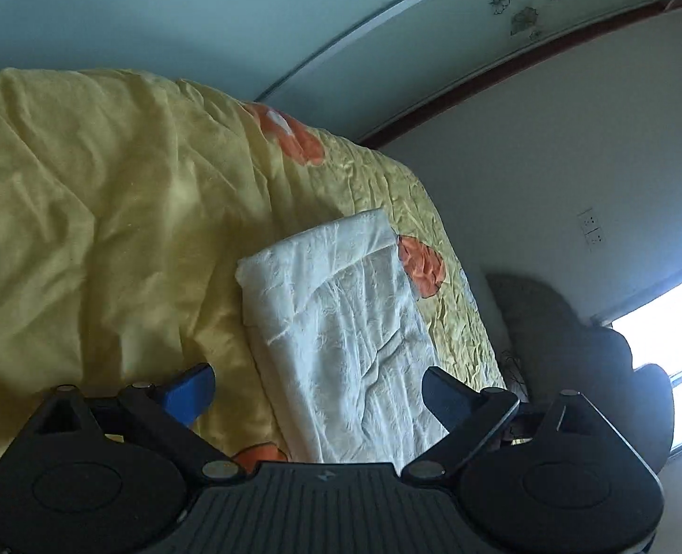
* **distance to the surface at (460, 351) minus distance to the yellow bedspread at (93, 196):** 373 millimetres
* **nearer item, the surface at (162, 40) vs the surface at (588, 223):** the surface at (162, 40)
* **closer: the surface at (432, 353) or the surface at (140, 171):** the surface at (140, 171)
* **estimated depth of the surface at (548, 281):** 1282 millimetres
